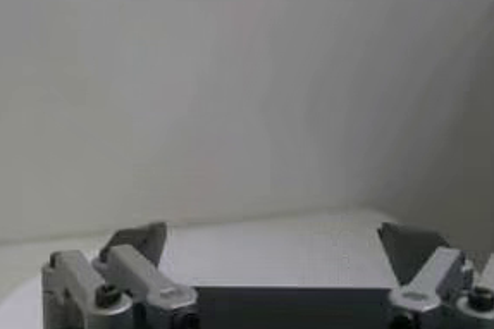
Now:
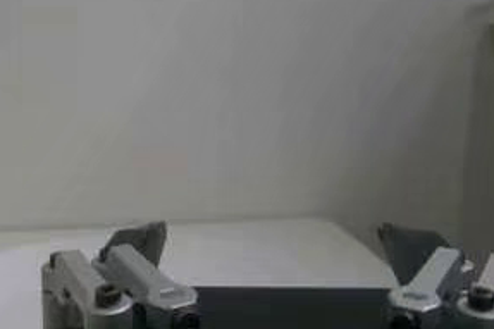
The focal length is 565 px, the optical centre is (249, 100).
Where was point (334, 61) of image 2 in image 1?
[371, 57]
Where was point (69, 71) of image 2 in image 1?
[122, 84]
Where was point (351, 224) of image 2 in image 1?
[397, 213]
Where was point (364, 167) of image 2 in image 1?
[406, 158]
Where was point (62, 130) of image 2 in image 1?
[119, 140]
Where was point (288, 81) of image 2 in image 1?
[328, 80]
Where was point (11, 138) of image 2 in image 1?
[72, 151]
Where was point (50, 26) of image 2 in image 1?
[102, 44]
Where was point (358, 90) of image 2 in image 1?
[396, 84]
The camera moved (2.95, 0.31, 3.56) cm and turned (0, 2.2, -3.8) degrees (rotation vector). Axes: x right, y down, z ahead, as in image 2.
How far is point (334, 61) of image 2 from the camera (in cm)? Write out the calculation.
Same point in image 1: (371, 57)
Lens distortion: small
With the camera's turn undone = (371, 57) rotated by (0, -2.2, 3.8) degrees = (351, 65)
Shift in x = 351 − 334 = 17 px
Pixels from centre = 351 − 249 = 102 px
Depth = (focal length × move right − pixels from centre × move ahead) / shift = (565 × 2.95 − 102 × 3.56) / 17 = (1666.75 − 363.12) / 17 = 1303.63 / 17 = 76.7 cm
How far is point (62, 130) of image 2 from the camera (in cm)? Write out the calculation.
Same point in image 1: (119, 140)
Lens distortion: small
With the camera's turn undone = (119, 140) rotated by (0, -2.2, 3.8) degrees = (94, 131)
Shift in x = 94 − 62 = 32 px
Pixels from centre = 94 − 249 = -155 px
Depth = (focal length × move right − pixels from centre × move ahead) / shift = (565 × 2.95 − (-155) × 3.56) / 32 = (1666.75 − (-551.8)) / 32 = 2218.55 / 32 = 69.3 cm
